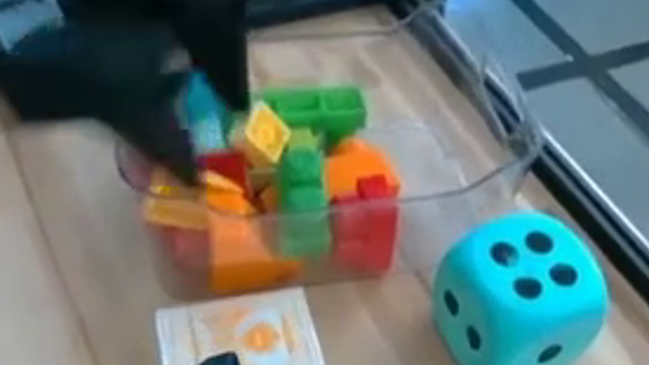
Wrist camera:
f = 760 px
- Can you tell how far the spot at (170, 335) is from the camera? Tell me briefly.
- The distance between the lens and the spot at (170, 335) is 18.2 inches.
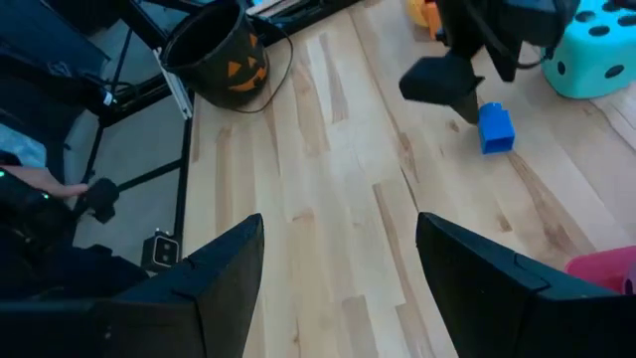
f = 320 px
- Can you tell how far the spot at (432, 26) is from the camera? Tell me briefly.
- The distance between the lens and the spot at (432, 26) is 18.8 inches.
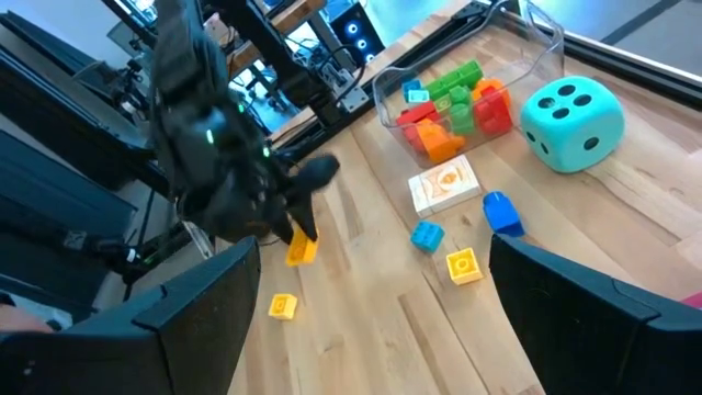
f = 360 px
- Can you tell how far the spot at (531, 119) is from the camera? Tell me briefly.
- The distance between the lens and the spot at (531, 119) is 16.5 inches.
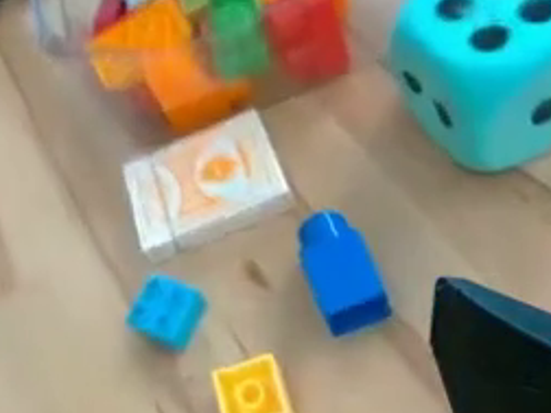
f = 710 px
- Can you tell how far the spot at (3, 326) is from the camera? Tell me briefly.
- The distance between the lens and the spot at (3, 326) is 16.8 inches.
